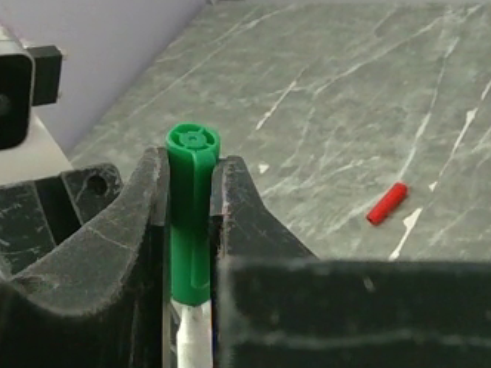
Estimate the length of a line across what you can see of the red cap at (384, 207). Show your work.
Real size ≈ 4.6 cm
Opposite edges: (370, 223), (406, 184)
Size in pixels = √((406 − 370)² + (223 − 184)²) = 53 px
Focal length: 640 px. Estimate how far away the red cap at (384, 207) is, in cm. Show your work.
Distance = focal length × real size ÷ size in pixels = 640 × 4.6 ÷ 53 = 55.5 cm
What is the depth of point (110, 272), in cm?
8.0
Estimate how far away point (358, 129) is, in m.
0.634
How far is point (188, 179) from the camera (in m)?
0.124
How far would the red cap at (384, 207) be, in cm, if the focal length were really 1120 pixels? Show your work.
Distance = focal length × real size ÷ size in pixels = 1120 × 4.6 ÷ 53 = 97.2 cm
